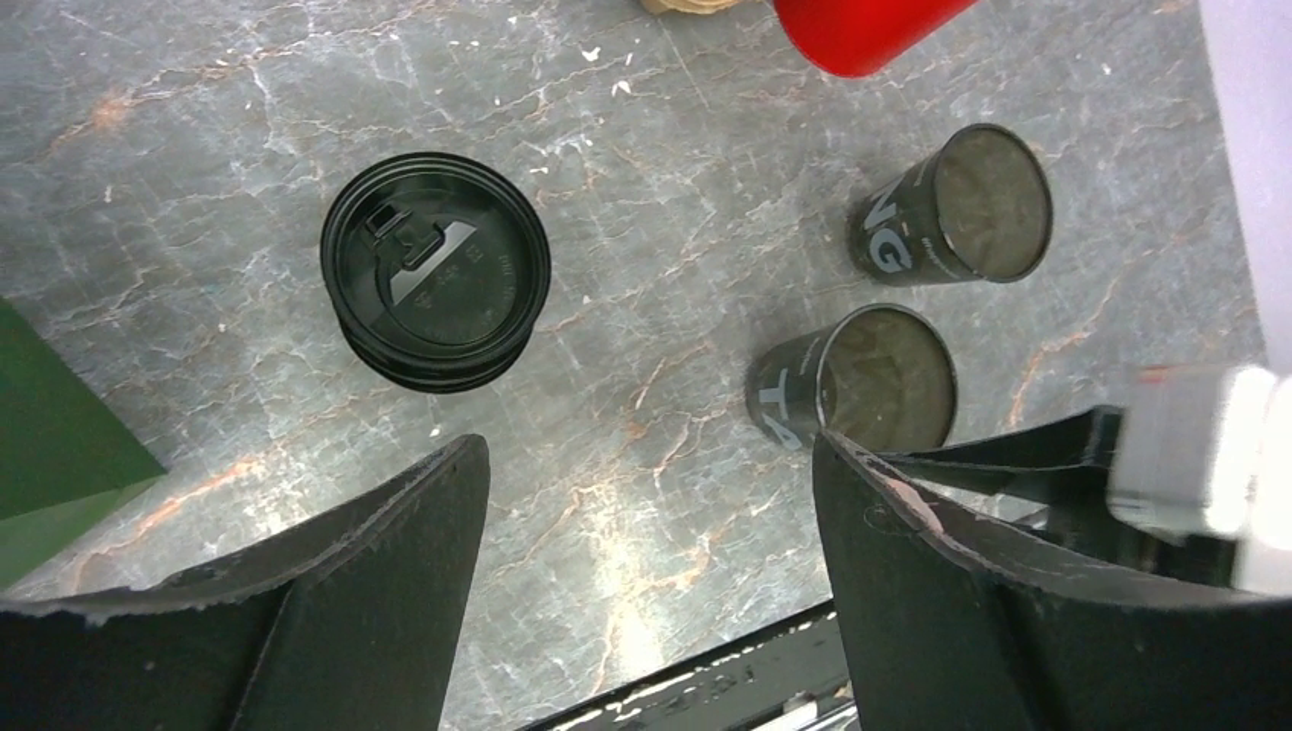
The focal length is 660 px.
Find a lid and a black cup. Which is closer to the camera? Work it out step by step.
Lid: pixel (438, 259), depth ≈ 28.4 cm
Black cup: pixel (953, 224), depth ≈ 37.2 cm
Comparison: 28.4 < 37.2
Closer: lid
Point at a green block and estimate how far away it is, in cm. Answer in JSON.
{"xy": [78, 465], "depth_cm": 22.4}
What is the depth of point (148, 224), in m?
0.293
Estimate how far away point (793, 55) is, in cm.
42.8
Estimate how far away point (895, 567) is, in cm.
9.7
